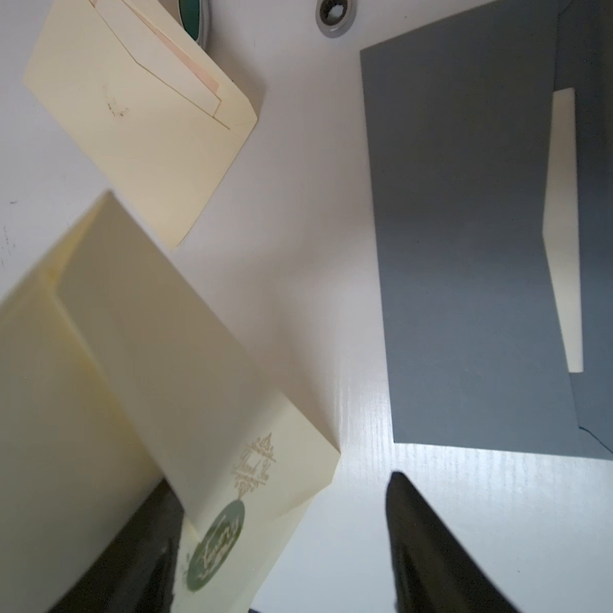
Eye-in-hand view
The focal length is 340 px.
Q: gripper close to the cream envelope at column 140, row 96: should it move right or left to line up?
A: Left.
Q: Using the round green sticker as the origin, is the cream envelope up or down along the image's vertical axis?
A: Up.
Q: To get the cream envelope over to the round green sticker, would it have to move closer to the camera or farther from the camera?
A: Closer.
Q: Going sideways, which direction moves the gripper away from the round green sticker: right or left?
A: Right.
